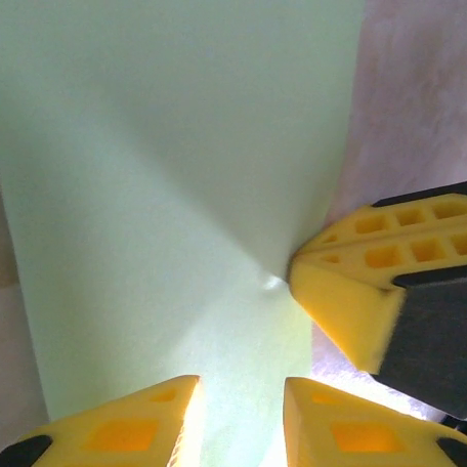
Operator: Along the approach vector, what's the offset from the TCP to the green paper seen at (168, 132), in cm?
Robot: 2.2 centimeters
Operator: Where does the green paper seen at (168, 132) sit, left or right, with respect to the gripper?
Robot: Left
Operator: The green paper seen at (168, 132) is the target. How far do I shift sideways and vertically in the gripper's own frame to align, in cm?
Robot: Left: 1.7 centimeters, then up: 5.6 centimeters
